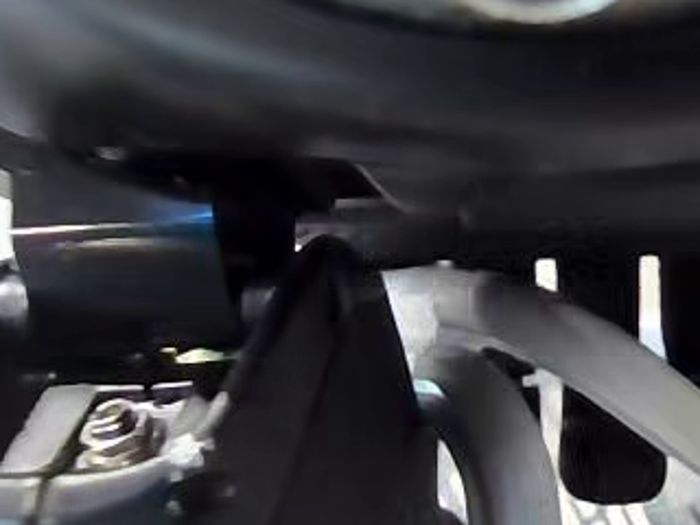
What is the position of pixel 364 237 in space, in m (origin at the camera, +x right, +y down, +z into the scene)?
(0.002, -0.003, 0.084)

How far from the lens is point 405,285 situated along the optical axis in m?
0.092

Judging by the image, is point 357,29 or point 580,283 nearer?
point 357,29

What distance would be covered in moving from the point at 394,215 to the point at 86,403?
37 mm

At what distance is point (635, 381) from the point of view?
87 millimetres

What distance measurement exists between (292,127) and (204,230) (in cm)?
1.1

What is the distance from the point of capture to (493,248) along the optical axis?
0.082 meters

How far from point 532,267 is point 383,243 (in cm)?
2.3

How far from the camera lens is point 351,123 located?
0.055 metres

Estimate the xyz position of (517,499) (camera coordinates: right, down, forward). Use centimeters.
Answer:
(2.1, 3.1, 8.1)

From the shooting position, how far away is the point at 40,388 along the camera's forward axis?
6.1cm

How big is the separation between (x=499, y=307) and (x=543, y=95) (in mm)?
42

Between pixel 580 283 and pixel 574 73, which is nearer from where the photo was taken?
pixel 574 73

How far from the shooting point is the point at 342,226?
0.267 ft

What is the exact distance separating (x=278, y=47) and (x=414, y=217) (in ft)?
0.101

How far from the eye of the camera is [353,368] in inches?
2.63

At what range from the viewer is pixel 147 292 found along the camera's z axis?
61mm

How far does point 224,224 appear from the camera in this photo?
0.197 feet

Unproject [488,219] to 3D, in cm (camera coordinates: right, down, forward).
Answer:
(1.4, -0.4, 6.6)

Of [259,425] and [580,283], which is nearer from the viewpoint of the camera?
[259,425]
